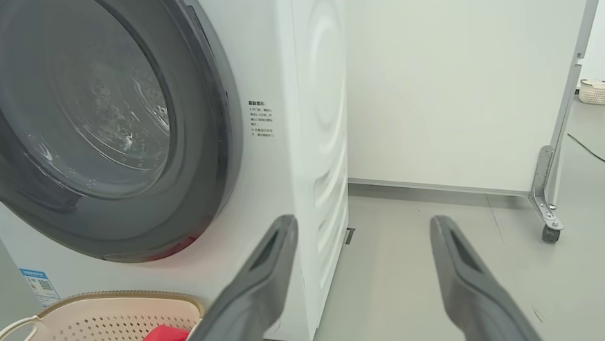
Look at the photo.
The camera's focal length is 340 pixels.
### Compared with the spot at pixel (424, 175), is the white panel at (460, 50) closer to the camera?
yes

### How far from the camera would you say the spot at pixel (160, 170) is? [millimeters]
The camera is 499 millimeters from the spot at pixel (160, 170).

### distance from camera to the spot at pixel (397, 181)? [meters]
Depth: 0.988 meters.

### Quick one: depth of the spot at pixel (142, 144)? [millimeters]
Looks like 522 millimeters.

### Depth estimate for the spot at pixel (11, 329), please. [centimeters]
I'd estimate 48.5 centimeters.

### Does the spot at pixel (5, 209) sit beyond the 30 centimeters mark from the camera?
yes

